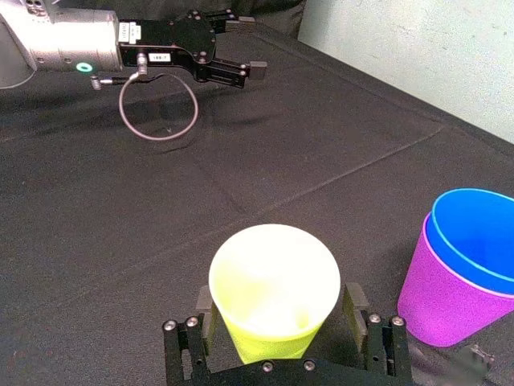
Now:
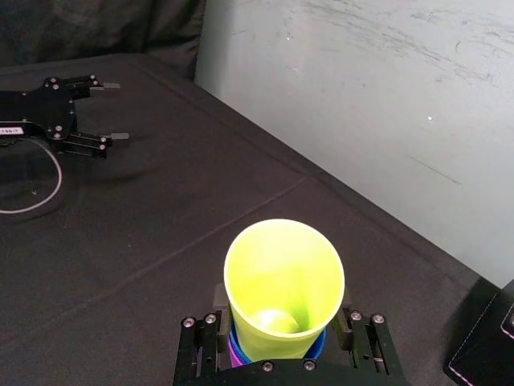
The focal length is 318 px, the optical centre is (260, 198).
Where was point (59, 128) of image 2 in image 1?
[204, 53]
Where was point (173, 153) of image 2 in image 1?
[294, 101]
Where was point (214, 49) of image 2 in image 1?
[314, 19]
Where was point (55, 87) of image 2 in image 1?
[197, 18]
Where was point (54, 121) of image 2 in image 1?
[198, 48]
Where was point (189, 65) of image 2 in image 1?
[293, 32]
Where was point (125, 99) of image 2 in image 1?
[239, 57]
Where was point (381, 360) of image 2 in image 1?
on the gripper
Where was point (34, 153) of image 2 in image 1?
[164, 99]
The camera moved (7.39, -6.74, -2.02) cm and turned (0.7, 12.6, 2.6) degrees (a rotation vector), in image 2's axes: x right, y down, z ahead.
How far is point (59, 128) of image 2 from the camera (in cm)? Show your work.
Same point in image 1: (204, 53)
Lens distortion: small
Without the rotation = (204, 53) rotated by (-0.7, -12.6, -2.6) degrees = (121, 52)
Parallax in y = 52 - 128 = -76 px
Pixels from centre = 52 - 198 = -146 px
Depth = (focal length · move down - pixels from centre · move ahead) / parallax = (318 · (-6.74) - (-146) · (-2.02)) / (-76) = (-2143.32 - 294.92) / (-76) = -2438.24 / (-76) = 32.1 cm
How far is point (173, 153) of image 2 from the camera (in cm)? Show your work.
Same point in image 1: (294, 101)
Lens distortion: small
Without the rotation = (294, 101) rotated by (-0.7, -12.6, -2.6) degrees = (219, 105)
Parallax in y = 105 - 153 = -48 px
Pixels from centre = 105 - 198 = -93 px
Depth = (focal length · move down - pixels from centre · move ahead) / parallax = (318 · (-6.74) - (-93) · (-2.02)) / (-48) = (-2143.32 - 187.86) / (-48) = -2331.18 / (-48) = 48.6 cm
